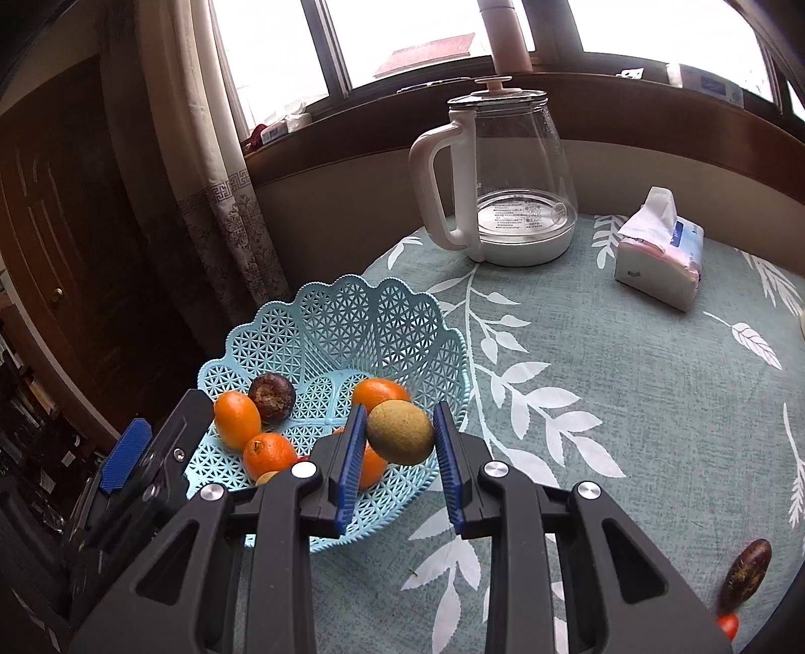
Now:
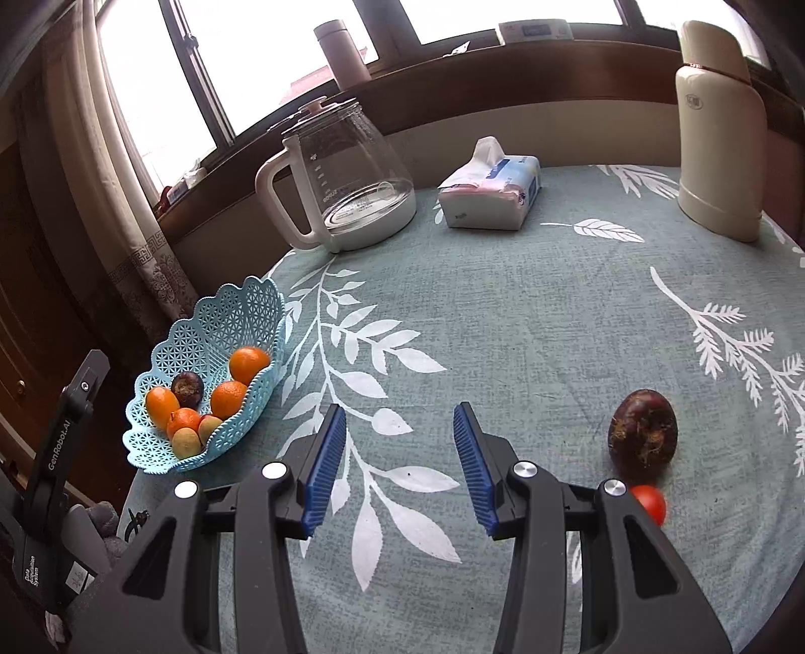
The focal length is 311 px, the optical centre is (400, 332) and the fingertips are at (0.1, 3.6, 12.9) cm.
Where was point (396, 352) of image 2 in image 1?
[575, 439]
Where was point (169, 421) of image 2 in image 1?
[250, 449]
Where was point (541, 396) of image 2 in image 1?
[694, 523]
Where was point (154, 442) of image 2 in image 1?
[218, 461]
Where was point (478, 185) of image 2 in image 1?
[664, 250]
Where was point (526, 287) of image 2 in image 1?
[699, 396]
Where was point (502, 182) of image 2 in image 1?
[686, 256]
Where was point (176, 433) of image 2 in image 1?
[262, 476]
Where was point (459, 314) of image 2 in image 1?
[642, 410]
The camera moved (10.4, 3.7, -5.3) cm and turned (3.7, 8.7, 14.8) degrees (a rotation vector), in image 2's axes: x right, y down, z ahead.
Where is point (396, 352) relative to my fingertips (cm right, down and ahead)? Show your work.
Match in image 1: (575, 439)
Lens distortion: too large to triangulate
Depth by eye ≈ 23.2 cm
Right of the camera = (x − centre x) × depth / focal length = (396 − 400) × 23.2 / 311 = -0.3 cm
Down from the camera = (y − centre y) × depth / focal length = (352 − 332) × 23.2 / 311 = 1.5 cm
From the fingertips = (right, down, depth) − fingertips = (-0.3, 1.5, 23.2) − (0.1, 3.6, 12.9) = (-0.4, -2.1, 10.3) cm
Between the fingers? no
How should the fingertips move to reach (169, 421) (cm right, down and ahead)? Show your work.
Match in image 1: (250, 449)
Lens distortion: significant, but it mostly cancels in the depth
Without the rotation = (250, 449) rotated by (-3.7, -8.7, -14.8) degrees = (224, 529)
Parallax in y = 529 − 421 = 108 px
Pixels from centre = 529 − 332 = 197 px
Depth = (focal length × move down − pixels from centre × move ahead) / parallax = (311 × 3.7 − 197 × (-5.3)) / 108 = (1150.7 − (-1044.1)) / 108 = 2194.8 / 108 = 20.3 cm
Right of the camera ≈ -19.7 cm
Down from the camera ≈ 7.6 cm
From the fingertips = (right, down, depth) − fingertips = (-19.7, 7.6, 20.3) − (0.1, 3.6, 12.9) = (-19.8, 4.0, 7.4) cm
Between the fingers? no
